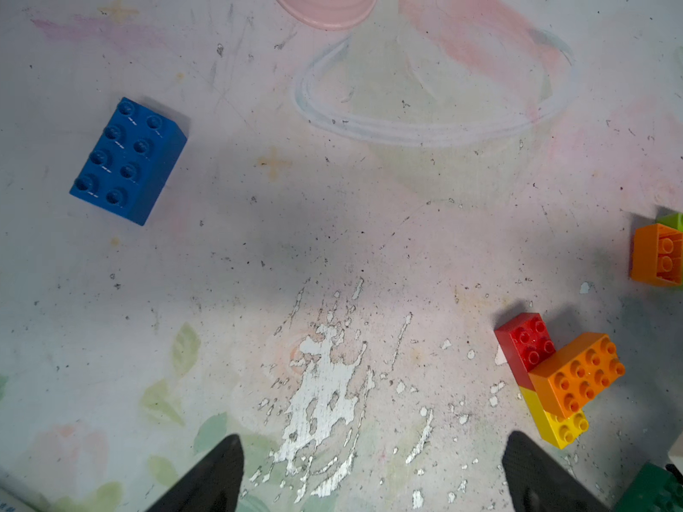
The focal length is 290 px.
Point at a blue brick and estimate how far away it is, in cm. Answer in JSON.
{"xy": [120, 182], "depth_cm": 17.4}
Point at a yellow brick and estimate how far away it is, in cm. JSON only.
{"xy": [561, 431], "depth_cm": 22.2}
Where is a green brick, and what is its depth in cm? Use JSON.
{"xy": [655, 491], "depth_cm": 23.2}
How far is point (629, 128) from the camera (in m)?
0.291
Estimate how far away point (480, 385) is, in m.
0.232
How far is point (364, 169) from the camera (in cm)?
22.7
